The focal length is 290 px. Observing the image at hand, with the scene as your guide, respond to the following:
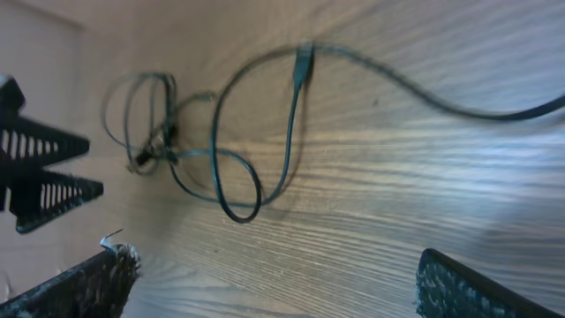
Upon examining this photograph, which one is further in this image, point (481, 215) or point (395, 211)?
point (395, 211)

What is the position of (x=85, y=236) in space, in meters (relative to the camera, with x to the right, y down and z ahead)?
(-0.465, 0.187, 0.677)

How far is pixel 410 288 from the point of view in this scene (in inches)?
7.85

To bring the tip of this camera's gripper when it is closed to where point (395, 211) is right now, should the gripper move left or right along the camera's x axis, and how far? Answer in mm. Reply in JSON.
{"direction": "right", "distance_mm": 85}

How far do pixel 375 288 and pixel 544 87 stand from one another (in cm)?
16.8

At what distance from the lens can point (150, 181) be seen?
0.468m

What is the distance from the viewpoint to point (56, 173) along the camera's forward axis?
30.1cm

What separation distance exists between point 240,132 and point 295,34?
0.394ft

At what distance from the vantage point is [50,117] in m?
0.782

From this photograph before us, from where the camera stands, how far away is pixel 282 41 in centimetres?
29.7

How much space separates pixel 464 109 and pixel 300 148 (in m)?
0.135

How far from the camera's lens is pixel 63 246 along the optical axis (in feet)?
2.579

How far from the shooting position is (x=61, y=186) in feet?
0.982

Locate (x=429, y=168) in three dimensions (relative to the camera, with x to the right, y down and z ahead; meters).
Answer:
(0.103, 0.007, 0.197)

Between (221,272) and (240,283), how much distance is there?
34mm

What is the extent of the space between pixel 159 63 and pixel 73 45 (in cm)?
52.1

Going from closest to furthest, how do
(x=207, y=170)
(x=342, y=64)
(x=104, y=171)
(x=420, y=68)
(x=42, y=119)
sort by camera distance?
(x=420, y=68)
(x=342, y=64)
(x=207, y=170)
(x=104, y=171)
(x=42, y=119)

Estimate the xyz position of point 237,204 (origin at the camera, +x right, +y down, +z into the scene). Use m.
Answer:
(-0.049, 0.053, 0.325)

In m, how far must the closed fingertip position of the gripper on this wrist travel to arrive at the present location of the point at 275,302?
0.212

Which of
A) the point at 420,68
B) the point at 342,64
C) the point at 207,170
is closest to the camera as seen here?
the point at 420,68

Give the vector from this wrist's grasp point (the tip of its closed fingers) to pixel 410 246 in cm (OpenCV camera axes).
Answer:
(9.2, 2.7, 10.7)

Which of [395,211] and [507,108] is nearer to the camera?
[507,108]

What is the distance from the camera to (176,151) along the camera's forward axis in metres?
0.421

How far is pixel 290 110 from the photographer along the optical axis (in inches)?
11.08

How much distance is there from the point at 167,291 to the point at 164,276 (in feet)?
0.067

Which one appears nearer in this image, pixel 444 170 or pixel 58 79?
pixel 444 170

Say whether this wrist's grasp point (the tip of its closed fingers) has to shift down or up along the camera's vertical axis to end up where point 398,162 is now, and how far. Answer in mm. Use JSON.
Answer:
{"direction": "up", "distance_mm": 31}
